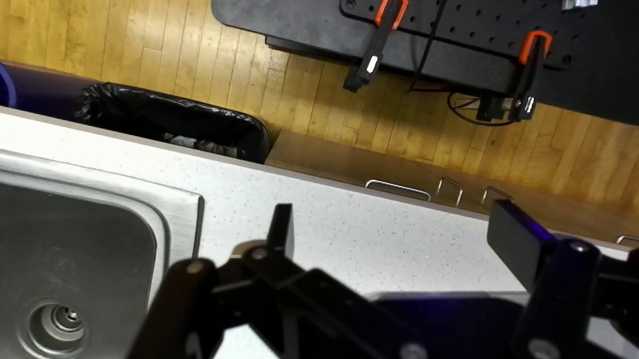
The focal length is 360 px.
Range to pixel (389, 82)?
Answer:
125.6 centimeters.
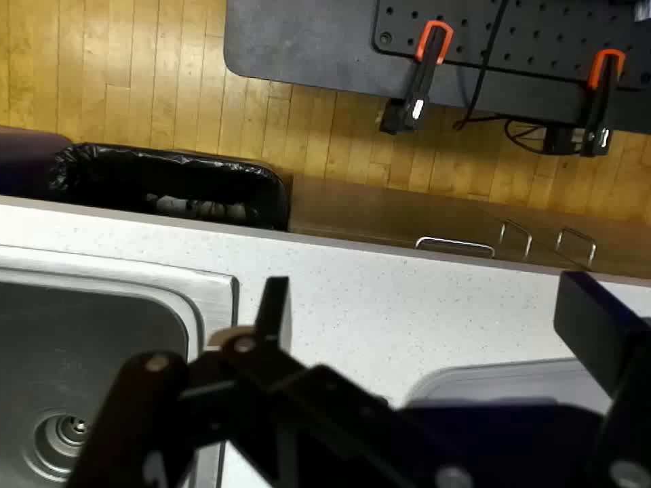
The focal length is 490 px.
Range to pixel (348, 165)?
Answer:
134.8 centimeters.
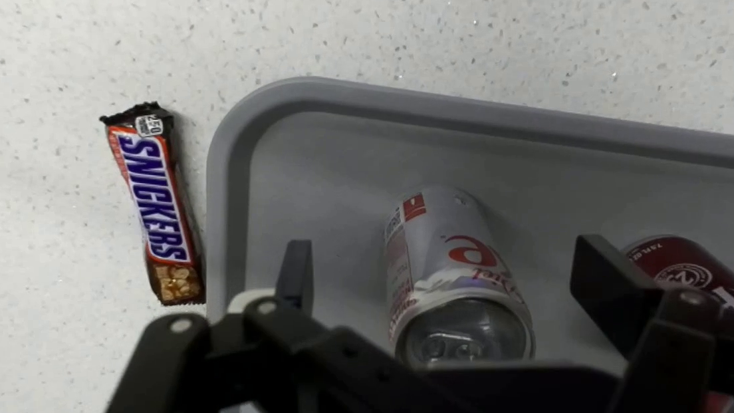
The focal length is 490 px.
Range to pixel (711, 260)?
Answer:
26.0 centimeters.
